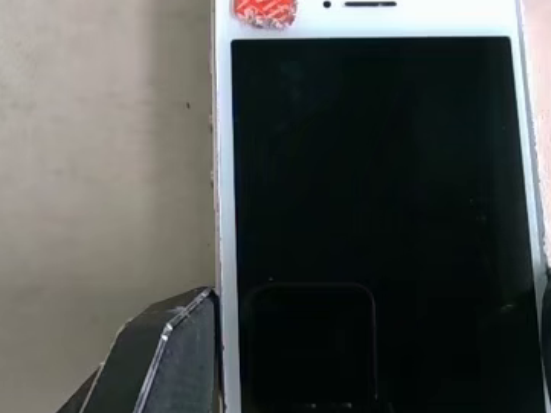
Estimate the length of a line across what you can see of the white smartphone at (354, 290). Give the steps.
Actual size: about 5.3 cm
Endpoints: (219, 295), (545, 284)
Size in pixels = sqrt((545 - 219)^2 + (295 - 284)^2) = 326 px
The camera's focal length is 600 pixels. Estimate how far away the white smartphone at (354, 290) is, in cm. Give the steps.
Depth = focal length * actual size / size in pixels = 600 * 5.3 / 326 = 9.8 cm
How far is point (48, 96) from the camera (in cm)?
11.1
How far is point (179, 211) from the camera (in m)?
0.109
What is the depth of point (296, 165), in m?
0.102
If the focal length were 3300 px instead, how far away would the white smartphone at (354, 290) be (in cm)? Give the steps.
Depth = focal length * actual size / size in pixels = 3300 * 5.3 / 326 = 53.7 cm
